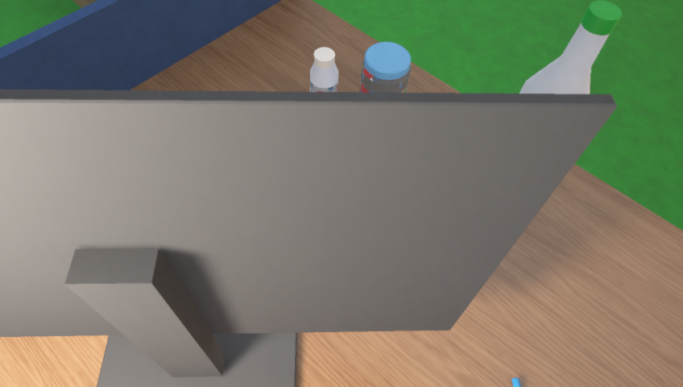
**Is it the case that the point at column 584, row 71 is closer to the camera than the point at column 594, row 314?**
yes

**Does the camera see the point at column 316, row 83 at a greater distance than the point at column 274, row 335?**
yes

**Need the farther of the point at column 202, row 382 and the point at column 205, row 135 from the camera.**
the point at column 202, row 382

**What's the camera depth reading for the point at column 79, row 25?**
65.3 centimetres

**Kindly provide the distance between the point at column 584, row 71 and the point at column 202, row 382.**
53.0 centimetres

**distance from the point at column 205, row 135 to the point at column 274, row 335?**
38.7 centimetres

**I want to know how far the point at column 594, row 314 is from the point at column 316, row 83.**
48.5 centimetres

